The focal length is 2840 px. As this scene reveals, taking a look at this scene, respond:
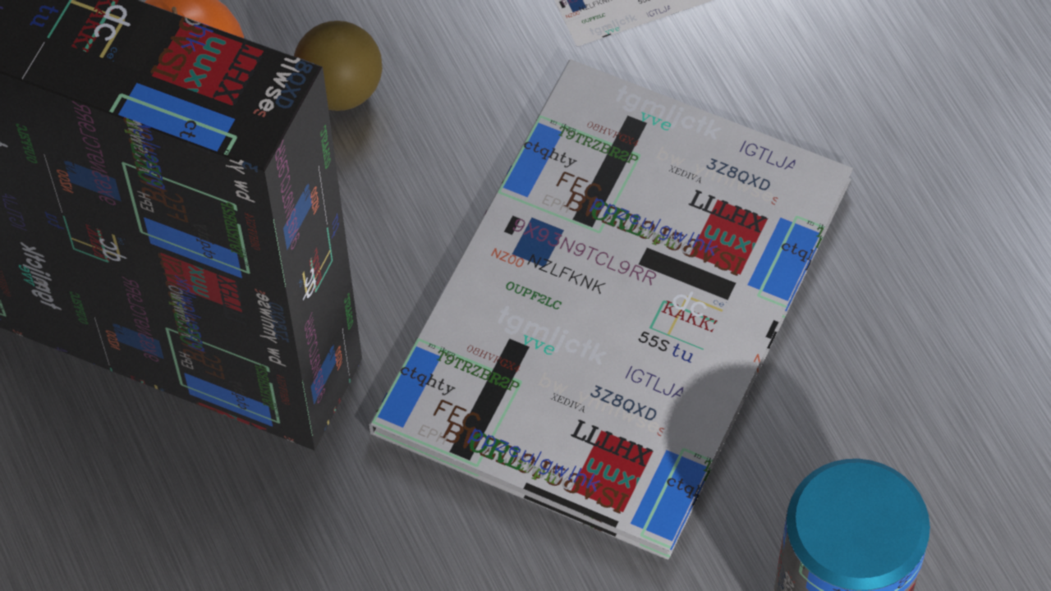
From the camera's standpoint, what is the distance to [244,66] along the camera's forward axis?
4.051 ft

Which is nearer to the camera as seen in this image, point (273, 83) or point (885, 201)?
point (273, 83)

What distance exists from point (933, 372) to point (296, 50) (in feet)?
1.25

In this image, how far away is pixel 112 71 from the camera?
123.4cm

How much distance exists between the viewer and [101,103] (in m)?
1.23

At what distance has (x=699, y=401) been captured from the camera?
57.21 inches

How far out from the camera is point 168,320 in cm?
139.0

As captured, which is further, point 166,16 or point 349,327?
point 349,327

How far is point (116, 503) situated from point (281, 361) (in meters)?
0.14

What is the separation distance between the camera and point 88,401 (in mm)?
1471

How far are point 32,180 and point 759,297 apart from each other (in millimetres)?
392

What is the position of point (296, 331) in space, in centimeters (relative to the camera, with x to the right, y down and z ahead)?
(-10.9, 1.7, 134.3)

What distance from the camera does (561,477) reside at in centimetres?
143.4

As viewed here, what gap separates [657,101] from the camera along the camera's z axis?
1540 millimetres

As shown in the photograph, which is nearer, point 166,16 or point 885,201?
point 166,16

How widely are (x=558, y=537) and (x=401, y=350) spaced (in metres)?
0.13

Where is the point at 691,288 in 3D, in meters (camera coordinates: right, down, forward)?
(0.087, -0.004, 1.485)

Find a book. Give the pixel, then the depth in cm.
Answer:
(613, 307), 148.0 cm
